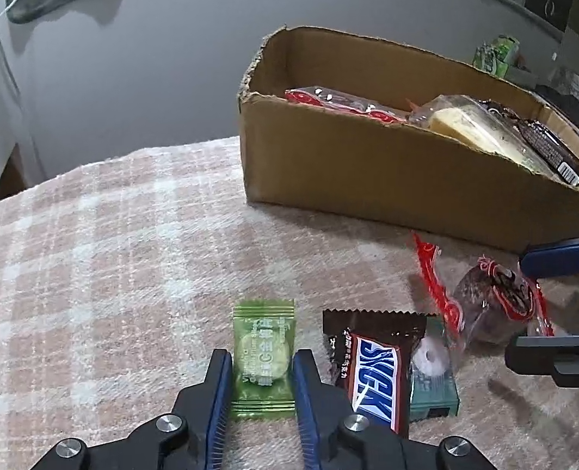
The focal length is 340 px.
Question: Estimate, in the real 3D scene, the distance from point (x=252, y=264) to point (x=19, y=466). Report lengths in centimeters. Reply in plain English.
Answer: Going straight from point (x=252, y=264) to point (x=19, y=466) covers 14.2 centimeters.

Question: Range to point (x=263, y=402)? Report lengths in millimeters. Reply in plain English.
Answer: Looking through the camera, point (x=263, y=402) is about 112 millimeters away.

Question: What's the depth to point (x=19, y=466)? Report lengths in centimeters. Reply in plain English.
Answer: Relative to the camera, point (x=19, y=466) sits at a depth of 7.5 centimeters.

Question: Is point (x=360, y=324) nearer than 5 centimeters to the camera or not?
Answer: nope

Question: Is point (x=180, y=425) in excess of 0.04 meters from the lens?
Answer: yep

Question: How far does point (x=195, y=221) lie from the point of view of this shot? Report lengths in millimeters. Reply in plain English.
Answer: The z-distance from the camera to point (x=195, y=221) is 171 millimeters.

